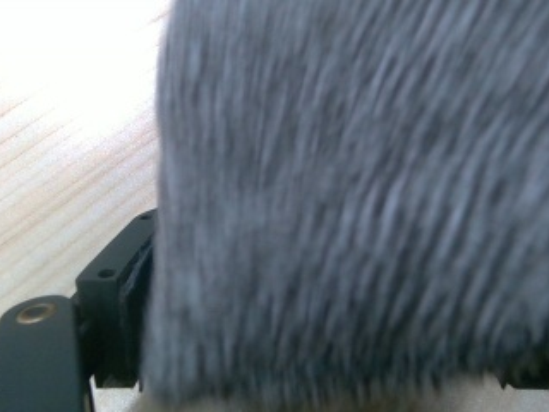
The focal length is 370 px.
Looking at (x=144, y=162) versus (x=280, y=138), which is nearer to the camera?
(x=280, y=138)

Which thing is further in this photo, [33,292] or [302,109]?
[33,292]

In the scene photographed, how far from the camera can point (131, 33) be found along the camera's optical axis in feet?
0.522

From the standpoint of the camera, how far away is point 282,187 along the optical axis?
63mm

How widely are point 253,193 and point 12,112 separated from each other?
122mm

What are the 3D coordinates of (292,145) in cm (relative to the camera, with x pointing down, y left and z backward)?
(-1.0, -0.3, -6.4)

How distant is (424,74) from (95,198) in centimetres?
10.2

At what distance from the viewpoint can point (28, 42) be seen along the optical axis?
0.509ft

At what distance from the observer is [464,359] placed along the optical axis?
0.060m

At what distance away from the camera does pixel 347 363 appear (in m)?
0.062

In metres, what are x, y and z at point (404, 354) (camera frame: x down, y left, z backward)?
(0.024, -0.021, -0.061)

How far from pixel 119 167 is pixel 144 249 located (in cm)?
5.9

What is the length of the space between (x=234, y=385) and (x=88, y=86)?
0.421ft

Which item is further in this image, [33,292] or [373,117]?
[33,292]

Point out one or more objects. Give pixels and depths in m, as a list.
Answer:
- sock (385,198): 0.059 m

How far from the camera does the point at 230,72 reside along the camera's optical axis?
0.070 metres

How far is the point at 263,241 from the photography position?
0.206 feet

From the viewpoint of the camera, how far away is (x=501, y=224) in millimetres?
56
